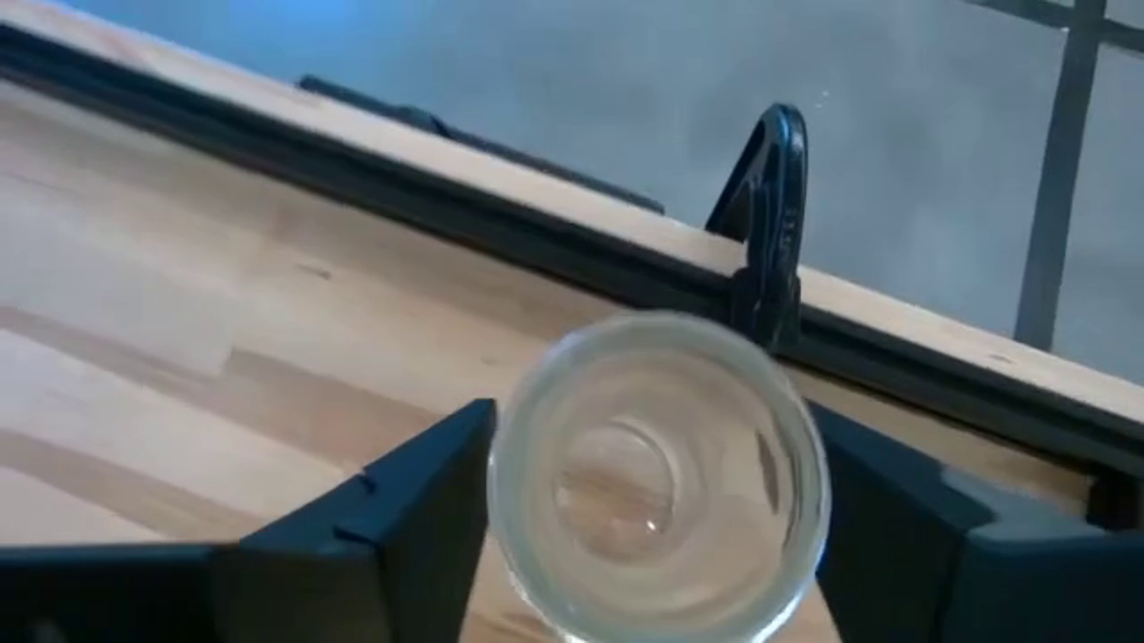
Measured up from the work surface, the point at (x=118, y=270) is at 0in.
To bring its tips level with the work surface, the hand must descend 5in.
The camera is 9in above the work surface.
